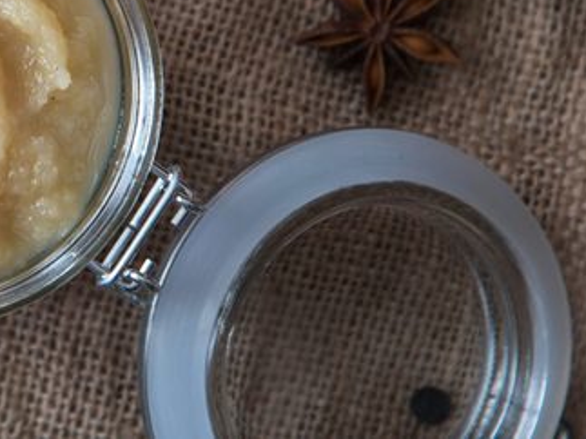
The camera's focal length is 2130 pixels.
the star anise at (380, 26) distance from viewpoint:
437 millimetres
